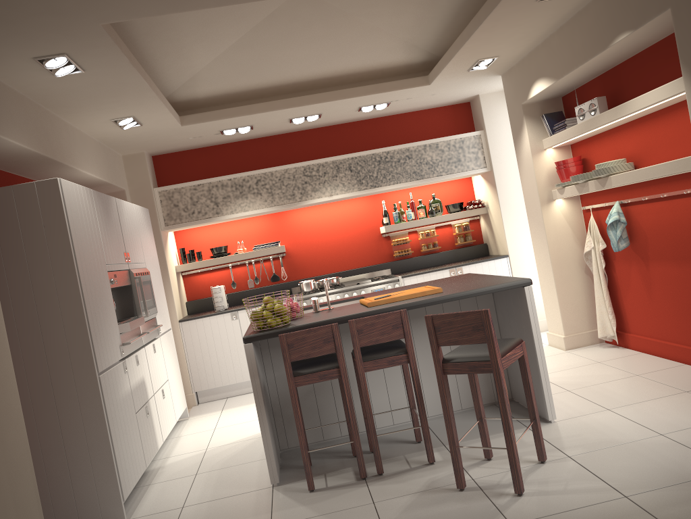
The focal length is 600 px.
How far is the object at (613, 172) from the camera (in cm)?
522.8
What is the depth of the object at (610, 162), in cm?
524.4
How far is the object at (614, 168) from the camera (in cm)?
522.7
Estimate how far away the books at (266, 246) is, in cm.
765.1
